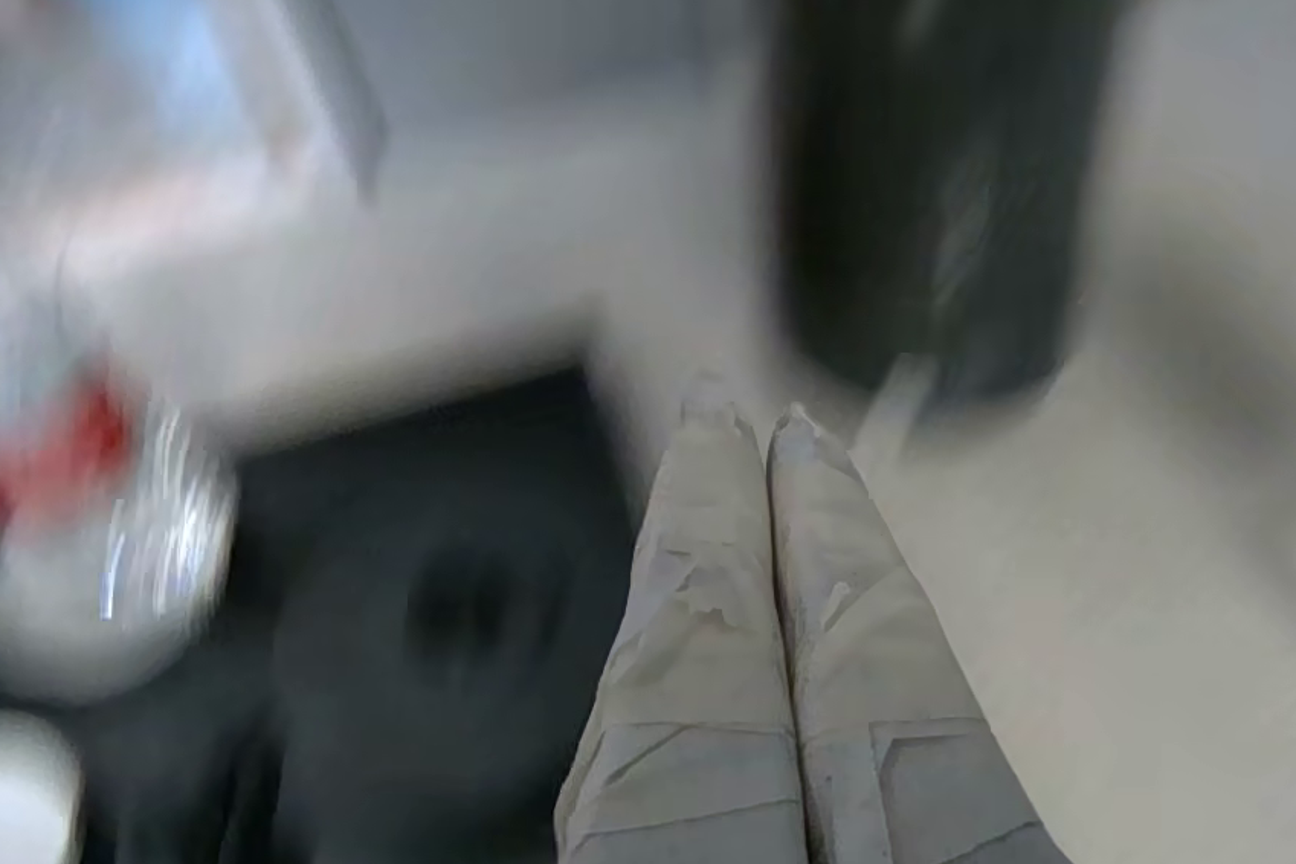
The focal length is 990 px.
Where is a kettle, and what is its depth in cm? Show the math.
Location: (933, 190)
Opposite edges: (779, 186), (1086, 186)
Apparent size = 1086 − 779 = 307 px
Actual size ≈ 9.7 cm
Distance = focal length × actual size / apparent size = 990 × 9.7 / 307 = 31.3 cm
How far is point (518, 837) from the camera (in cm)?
29.7
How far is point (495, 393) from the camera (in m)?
0.42
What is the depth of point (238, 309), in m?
0.51
